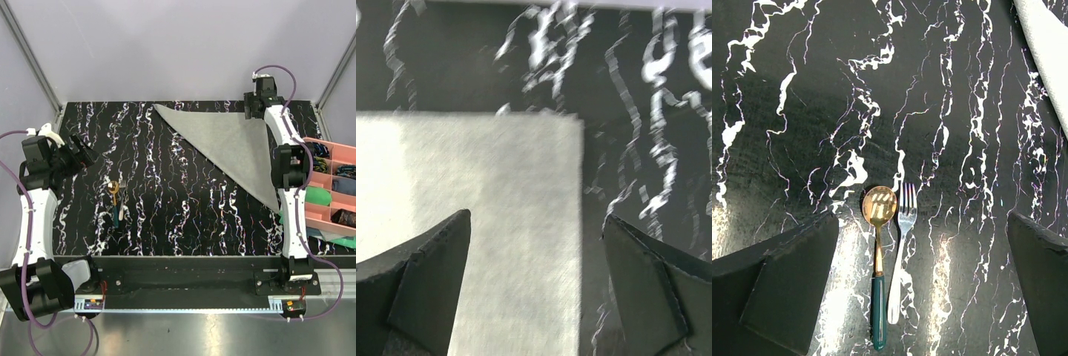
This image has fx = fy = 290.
What's the forward offset of the fork at pixel (902,230) from the fingertips along the tool axis? No need to be exact.
Answer:
10 cm ahead.
Measure the gap from the fingertips to the gold spoon at pixel (879,245). No need to be exact.
Answer:
About 20 cm straight-line.
Does aligning the hand with the fork at pixel (902,230) involve moving right? Yes or no?
Answer:
no
